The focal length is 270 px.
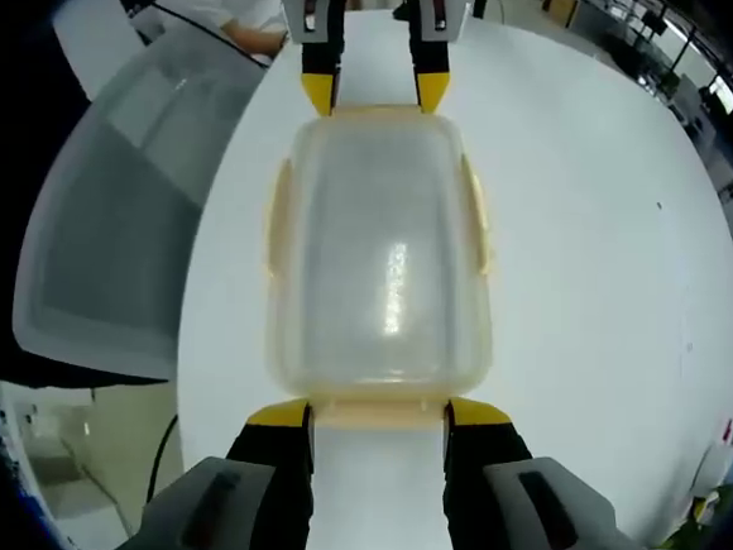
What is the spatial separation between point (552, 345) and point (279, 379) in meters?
0.219

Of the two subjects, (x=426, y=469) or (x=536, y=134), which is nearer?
(x=426, y=469)

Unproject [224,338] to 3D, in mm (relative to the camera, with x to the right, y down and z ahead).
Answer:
(-120, 53, 199)

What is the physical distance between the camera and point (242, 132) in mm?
264

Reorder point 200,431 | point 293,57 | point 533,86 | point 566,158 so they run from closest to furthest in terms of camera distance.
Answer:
point 200,431, point 566,158, point 533,86, point 293,57

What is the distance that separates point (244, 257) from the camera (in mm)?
217

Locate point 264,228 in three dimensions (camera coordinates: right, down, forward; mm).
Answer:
(-90, -41, 223)

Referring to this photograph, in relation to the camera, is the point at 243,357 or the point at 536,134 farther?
the point at 536,134

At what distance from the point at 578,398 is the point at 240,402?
0.285 m

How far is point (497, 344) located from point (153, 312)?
0.979 ft

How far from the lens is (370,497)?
0.154 metres

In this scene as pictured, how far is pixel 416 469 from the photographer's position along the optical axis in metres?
0.159

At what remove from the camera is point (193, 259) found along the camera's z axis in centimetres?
22.2

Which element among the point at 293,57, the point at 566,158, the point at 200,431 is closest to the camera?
the point at 200,431

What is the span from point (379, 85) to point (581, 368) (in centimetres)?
37.1

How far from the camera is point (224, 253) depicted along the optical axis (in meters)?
0.221

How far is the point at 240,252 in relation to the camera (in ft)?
0.719

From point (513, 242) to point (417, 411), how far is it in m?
0.165

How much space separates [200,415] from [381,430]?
0.160 metres

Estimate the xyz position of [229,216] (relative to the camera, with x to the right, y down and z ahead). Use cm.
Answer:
(-13.3, -5.6, 23.1)

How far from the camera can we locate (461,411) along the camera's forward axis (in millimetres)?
88

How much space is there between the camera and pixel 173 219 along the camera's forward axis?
0.754 ft

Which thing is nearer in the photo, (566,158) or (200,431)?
(200,431)
